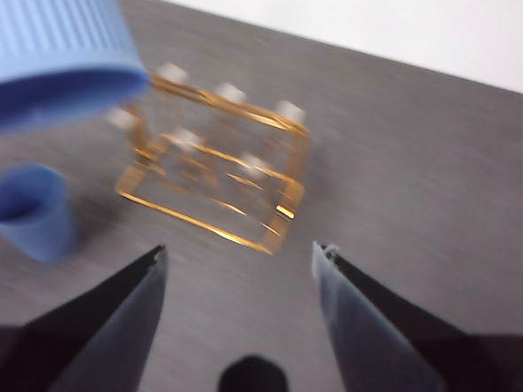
[request] what move, relative to the hand itself, reaches the blue ribbed cup at (49,56)
Measure in millimetres.
[reply] left 67, up 62, forward 26
